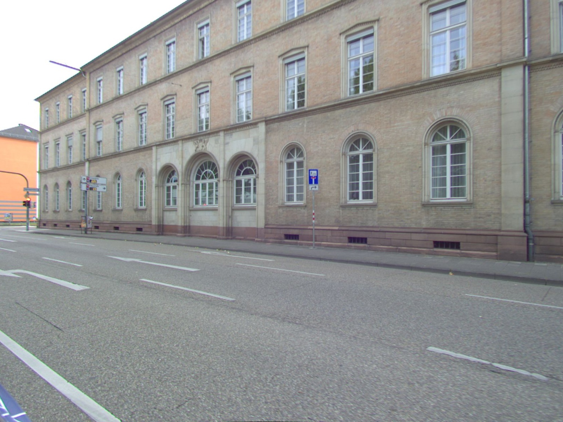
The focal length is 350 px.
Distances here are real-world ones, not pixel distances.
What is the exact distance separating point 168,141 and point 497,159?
17.6 metres

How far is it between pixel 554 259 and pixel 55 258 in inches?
613

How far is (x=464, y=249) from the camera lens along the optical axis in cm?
1170

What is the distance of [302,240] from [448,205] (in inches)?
237

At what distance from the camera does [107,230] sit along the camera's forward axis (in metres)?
26.6

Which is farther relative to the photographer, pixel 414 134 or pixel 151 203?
pixel 151 203

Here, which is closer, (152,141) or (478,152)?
(478,152)

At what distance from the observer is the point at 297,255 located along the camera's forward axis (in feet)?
42.3

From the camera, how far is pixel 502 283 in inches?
321

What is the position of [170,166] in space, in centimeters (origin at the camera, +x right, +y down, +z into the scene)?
(-699, -272, 2178)

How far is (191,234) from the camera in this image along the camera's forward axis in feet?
69.0

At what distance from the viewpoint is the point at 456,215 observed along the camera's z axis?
11924 millimetres

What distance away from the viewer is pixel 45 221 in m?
35.6

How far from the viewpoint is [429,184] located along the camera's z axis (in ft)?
41.0

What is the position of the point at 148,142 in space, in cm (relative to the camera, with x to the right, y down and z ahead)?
(-900, -450, 2346)

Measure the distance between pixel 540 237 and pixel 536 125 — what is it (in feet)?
10.8

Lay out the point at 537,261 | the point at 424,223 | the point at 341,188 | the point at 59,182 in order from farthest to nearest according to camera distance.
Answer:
the point at 59,182
the point at 341,188
the point at 424,223
the point at 537,261

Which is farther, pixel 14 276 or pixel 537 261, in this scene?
pixel 537 261

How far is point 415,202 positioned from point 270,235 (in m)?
6.74

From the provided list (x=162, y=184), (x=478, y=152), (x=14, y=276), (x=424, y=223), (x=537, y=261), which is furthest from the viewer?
(x=162, y=184)

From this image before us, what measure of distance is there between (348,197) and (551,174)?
6.52 m

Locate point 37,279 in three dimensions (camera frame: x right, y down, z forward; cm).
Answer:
(-551, 149, 773)

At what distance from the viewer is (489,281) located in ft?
27.0
